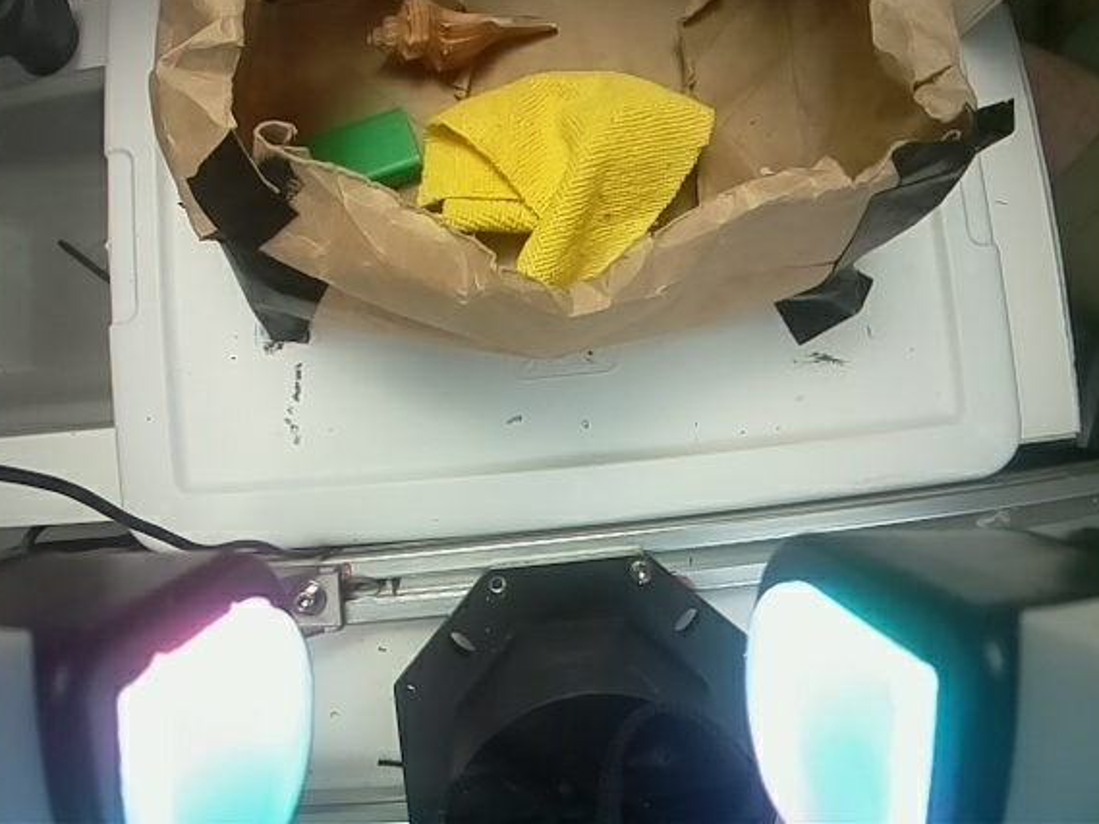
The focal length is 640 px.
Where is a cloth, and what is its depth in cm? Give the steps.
Position in the image: (582, 159)
Edges: (467, 99), (658, 217)
Size in pixels = sqrt((658 - 467)^2 + (217 - 99)^2) = 225 px
True size ≈ 9.3 cm
Distance = focal length * true size / size in pixels = 640 * 9.3 / 225 = 26.5 cm
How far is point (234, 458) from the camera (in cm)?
28.3
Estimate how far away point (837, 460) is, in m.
0.28
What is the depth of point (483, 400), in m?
0.28
